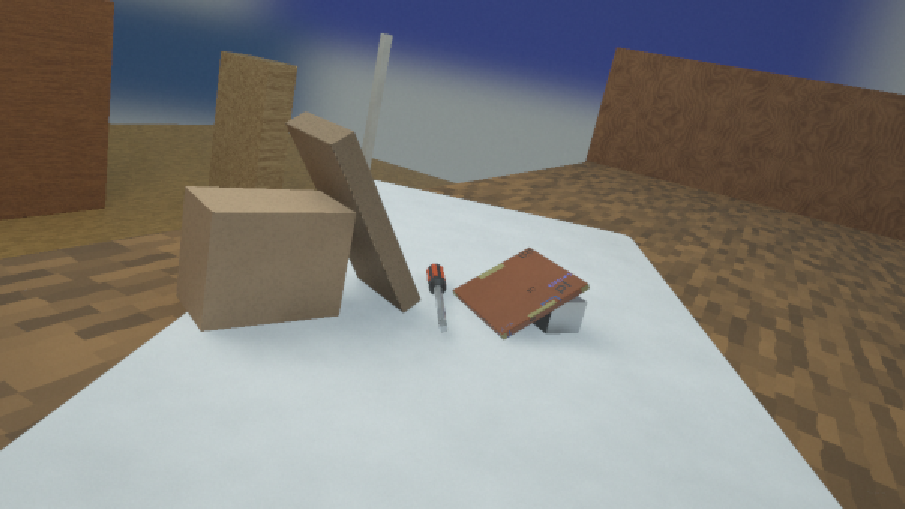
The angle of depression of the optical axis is 17 degrees.
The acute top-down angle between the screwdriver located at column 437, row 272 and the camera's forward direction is 8 degrees.
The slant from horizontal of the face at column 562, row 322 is 90 degrees.
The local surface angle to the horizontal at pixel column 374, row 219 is 89 degrees.
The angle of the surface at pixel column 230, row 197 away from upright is 90 degrees.
